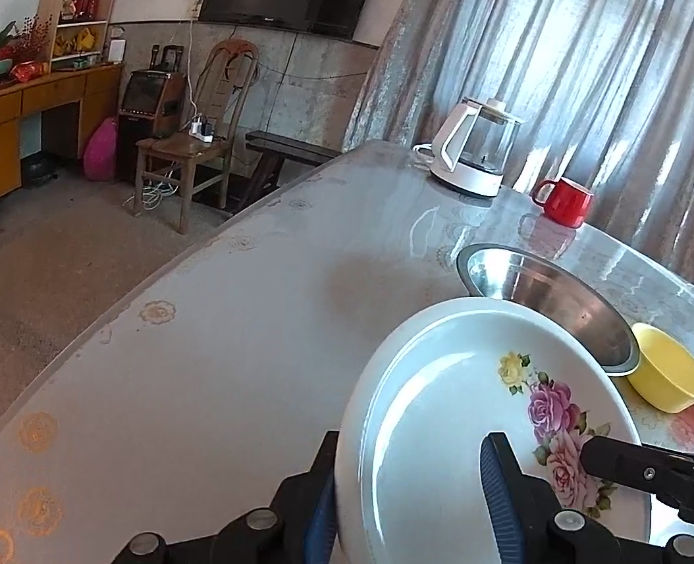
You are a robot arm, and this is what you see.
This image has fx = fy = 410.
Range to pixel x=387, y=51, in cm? About 169.7 cm.
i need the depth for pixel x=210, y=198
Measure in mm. About 2225 mm.
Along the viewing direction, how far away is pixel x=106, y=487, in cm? About 14.8 cm.
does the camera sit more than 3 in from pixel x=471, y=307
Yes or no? Yes.
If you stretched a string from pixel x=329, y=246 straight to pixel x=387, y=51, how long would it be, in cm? About 169.6 cm.
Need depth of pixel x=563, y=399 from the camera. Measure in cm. About 15.7 cm.
